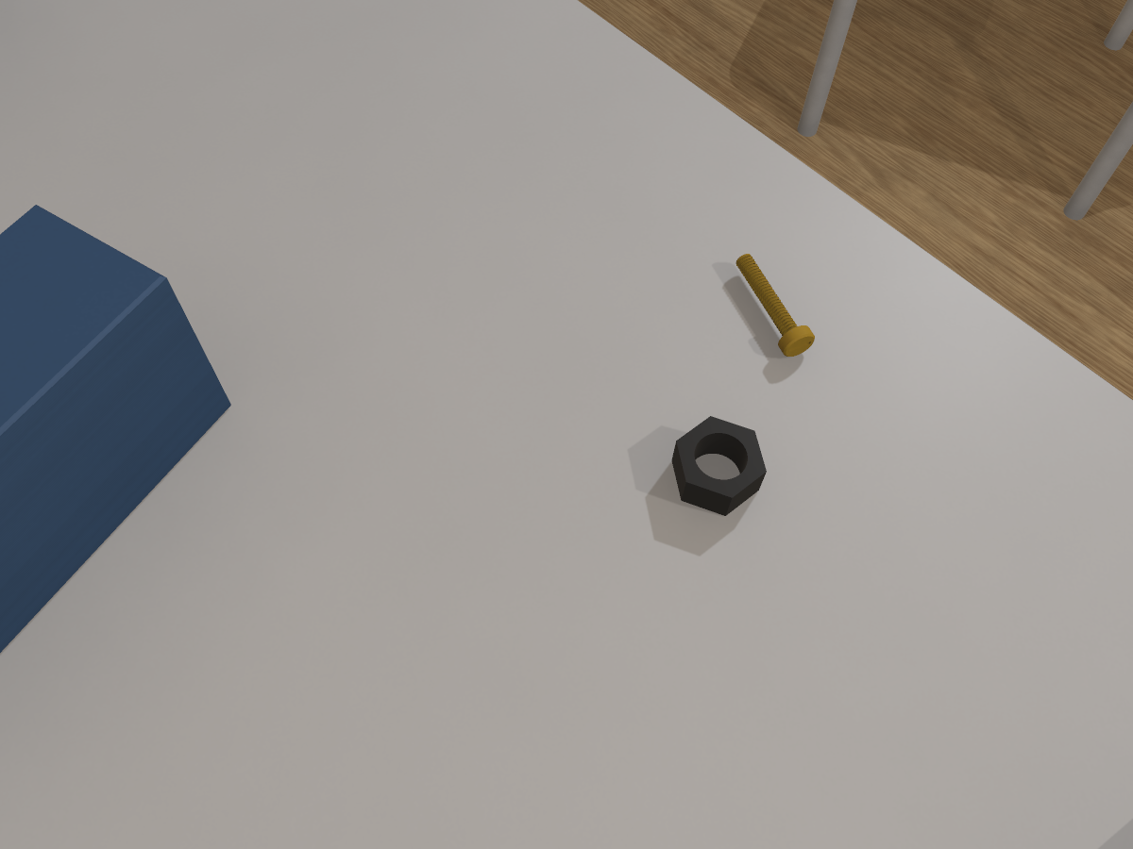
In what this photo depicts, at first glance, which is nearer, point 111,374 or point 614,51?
point 111,374

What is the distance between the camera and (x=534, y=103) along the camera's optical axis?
0.259 metres

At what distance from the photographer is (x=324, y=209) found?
9.40 inches

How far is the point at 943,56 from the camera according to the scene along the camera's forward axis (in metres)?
1.535

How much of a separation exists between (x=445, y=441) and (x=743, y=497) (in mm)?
62

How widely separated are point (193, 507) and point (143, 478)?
0.011m

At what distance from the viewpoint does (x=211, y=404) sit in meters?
0.203

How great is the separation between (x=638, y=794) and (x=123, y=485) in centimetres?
11.1

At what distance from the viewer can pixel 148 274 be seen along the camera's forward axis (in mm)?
173

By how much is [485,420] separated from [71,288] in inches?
3.19

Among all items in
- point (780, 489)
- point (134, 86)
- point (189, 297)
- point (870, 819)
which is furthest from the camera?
point (134, 86)

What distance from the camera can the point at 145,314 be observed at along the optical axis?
17.4 cm

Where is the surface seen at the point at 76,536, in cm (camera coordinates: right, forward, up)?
(-9.0, 18.6, -2.1)

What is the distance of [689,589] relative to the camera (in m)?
0.192

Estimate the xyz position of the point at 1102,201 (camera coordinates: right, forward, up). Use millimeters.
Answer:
(740, 1389, 308)

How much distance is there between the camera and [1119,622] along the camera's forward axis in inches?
7.49

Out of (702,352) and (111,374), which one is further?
(702,352)
